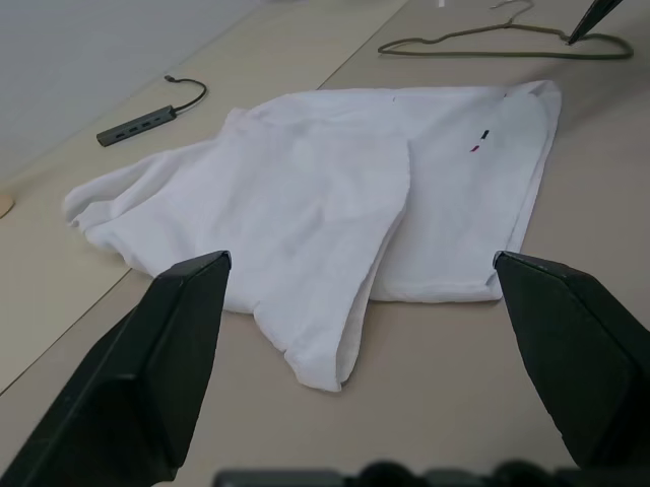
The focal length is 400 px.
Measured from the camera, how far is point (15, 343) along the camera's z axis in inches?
12.44

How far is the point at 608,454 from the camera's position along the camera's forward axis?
0.064 m

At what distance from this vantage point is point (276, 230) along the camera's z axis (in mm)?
313

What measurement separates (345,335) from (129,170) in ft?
0.993

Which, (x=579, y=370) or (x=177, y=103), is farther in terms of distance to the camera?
(x=177, y=103)

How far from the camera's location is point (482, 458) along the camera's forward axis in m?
0.164

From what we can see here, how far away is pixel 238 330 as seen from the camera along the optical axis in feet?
0.847

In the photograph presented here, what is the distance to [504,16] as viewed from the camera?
0.514 m

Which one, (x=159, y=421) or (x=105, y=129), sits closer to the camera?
(x=159, y=421)

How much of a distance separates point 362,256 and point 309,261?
36 millimetres

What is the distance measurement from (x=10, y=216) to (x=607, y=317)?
60.5cm

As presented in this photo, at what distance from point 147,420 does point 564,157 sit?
32.2 cm

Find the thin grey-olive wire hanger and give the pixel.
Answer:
(488, 42)

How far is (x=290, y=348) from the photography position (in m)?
0.223

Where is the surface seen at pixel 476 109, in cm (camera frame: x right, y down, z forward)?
(13.9, -12.5, 36.8)

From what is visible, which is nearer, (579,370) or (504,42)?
(579,370)

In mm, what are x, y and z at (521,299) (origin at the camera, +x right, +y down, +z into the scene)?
(45, 13, 93)

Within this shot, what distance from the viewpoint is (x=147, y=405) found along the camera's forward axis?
0.061 metres
